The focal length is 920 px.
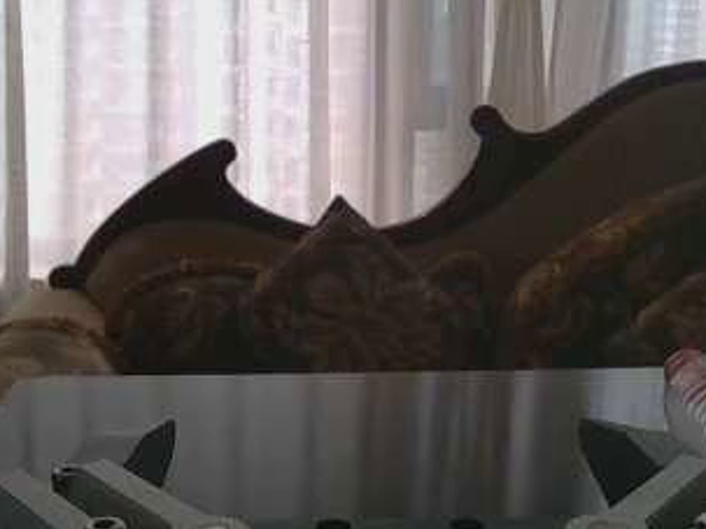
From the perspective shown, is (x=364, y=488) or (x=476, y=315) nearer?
(x=364, y=488)

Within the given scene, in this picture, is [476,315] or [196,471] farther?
[476,315]

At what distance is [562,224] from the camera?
73.66 inches

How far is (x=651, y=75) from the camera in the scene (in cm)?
192.0

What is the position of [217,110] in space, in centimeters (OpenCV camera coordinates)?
(-35.6, -40.5, 237.8)

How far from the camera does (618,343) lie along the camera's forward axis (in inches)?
63.79

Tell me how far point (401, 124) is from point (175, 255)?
3.084ft

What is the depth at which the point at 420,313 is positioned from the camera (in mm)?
1567

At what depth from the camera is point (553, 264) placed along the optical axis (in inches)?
68.32

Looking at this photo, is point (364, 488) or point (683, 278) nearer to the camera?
point (364, 488)

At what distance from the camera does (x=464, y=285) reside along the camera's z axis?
1738mm

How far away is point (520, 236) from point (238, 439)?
4.705ft

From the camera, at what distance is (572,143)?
75.99 inches

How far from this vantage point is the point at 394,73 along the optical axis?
7.909 feet

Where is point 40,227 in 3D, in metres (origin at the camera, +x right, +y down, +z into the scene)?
(-0.817, -0.099, 2.366)

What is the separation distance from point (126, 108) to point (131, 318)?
0.929 m

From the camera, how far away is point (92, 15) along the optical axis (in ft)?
7.491

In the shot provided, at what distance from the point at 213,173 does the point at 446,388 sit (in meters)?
1.289

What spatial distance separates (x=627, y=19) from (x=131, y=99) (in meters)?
1.366

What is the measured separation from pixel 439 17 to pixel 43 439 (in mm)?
2115

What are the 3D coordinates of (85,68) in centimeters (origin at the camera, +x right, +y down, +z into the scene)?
(-68.8, -50.3, 230.6)
